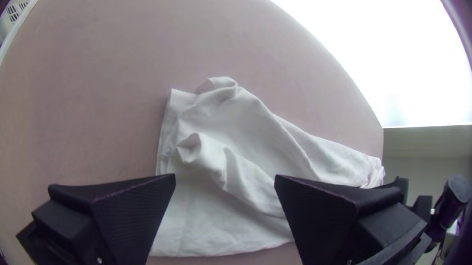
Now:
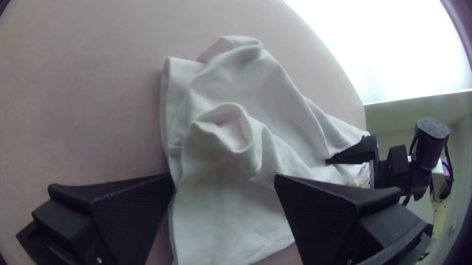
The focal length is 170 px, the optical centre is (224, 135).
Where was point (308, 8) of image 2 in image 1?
[324, 36]
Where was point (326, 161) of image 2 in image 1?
hidden
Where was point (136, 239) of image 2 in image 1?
on the gripper
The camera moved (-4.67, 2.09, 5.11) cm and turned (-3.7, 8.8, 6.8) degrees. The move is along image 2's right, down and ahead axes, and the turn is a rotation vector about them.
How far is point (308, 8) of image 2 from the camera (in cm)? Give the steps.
Same point in image 1: (324, 36)
Lens distortion: too large to triangulate
Depth ≈ 34.9 cm
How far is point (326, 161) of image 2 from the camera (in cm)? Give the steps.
Same point in image 1: hidden, so can't triangulate
Depth ≈ 19.9 cm
